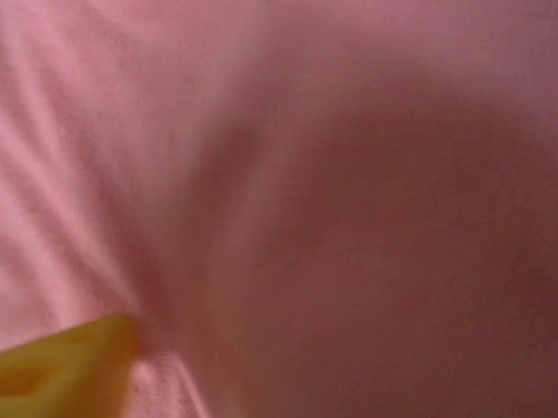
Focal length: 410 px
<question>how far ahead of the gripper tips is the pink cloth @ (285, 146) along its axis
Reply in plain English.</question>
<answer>Looks like 61 millimeters.</answer>
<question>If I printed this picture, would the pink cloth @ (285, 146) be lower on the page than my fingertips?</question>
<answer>No.</answer>
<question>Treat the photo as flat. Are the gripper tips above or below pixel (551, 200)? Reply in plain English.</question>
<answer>The gripper tips appear below pixel (551, 200) in the photo.</answer>
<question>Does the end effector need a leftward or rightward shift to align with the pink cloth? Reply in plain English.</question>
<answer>Right.</answer>
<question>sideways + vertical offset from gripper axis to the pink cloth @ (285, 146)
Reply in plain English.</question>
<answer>You'd move 11 millimeters to the right and 22 millimeters up.</answer>
